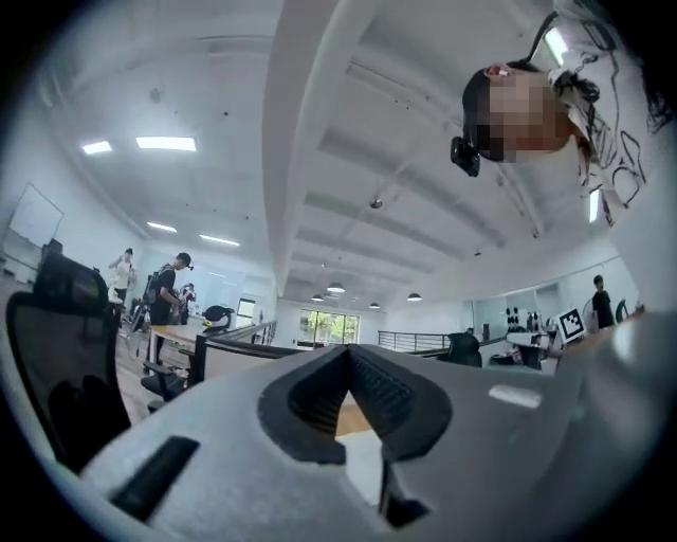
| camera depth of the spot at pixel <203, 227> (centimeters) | 422 |
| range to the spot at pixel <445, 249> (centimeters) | 461 |
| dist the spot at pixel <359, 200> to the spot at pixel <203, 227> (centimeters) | 506 |
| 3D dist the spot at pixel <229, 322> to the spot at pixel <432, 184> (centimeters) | 358 |
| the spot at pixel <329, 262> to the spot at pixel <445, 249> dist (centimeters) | 410 |
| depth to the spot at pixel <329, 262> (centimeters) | 607 |
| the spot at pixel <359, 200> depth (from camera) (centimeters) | 330 |
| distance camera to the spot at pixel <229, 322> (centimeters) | 113 |
